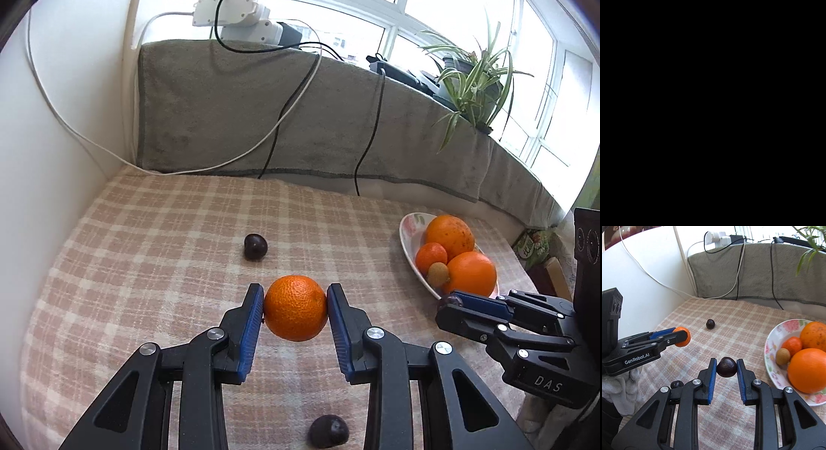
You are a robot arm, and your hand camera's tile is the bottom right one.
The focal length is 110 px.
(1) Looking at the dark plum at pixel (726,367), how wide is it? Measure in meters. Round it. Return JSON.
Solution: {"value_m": 0.02}
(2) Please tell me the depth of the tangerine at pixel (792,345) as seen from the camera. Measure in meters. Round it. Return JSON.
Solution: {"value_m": 0.15}
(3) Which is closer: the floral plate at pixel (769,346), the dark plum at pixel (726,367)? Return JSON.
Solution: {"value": "dark plum"}
